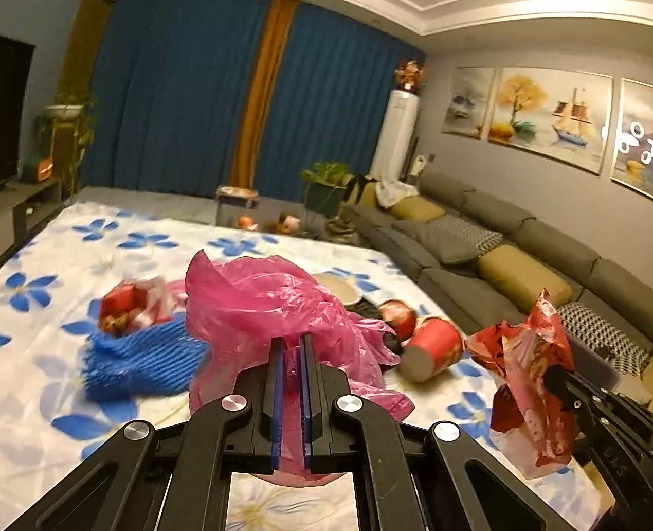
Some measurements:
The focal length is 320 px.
Is the surface at [556, 242] or is the surface at [191, 39] the farther one from the camera?
Answer: The surface at [191, 39].
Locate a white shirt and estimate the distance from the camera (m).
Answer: White shirt not visible.
Work out whether the pink plastic bag at [265, 299] or the surface at [273, 144] is the more distant one.
Answer: The surface at [273, 144].
